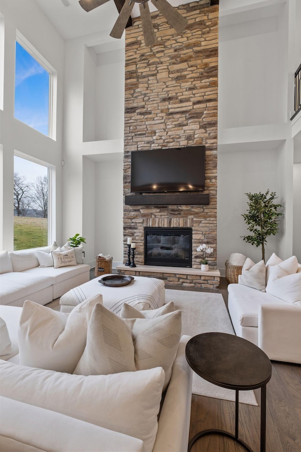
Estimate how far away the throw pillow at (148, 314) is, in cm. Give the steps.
Opposite edges: (120, 311), (175, 309)
Real span ≈ 28.8 cm
Span in pixels = sqrt((175 - 120)^2 + (311 - 309)^2) = 55 px
Focal length ≈ 230 px
Depth = focal length * real span / span in pixels = 230 * 28.8 / 55 = 120.4 cm
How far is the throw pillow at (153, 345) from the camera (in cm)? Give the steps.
Opposite edges: (163, 315), (163, 390)
Real span ≈ 29.4 cm
Span in pixels = 390 - 315 = 75 px
Depth = focal length * real span / span in pixels = 230 * 29.4 / 75 = 90.2 cm
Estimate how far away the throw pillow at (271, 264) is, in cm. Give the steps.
Opposite edges: (282, 260), (266, 284)
Real span ≈ 34.4 cm
Span in pixels = sqrt((282 - 266)^2 + (284 - 260)^2) = 29 px
Depth = focal length * real span / span in pixels = 230 * 34.4 / 29 = 272.8 cm
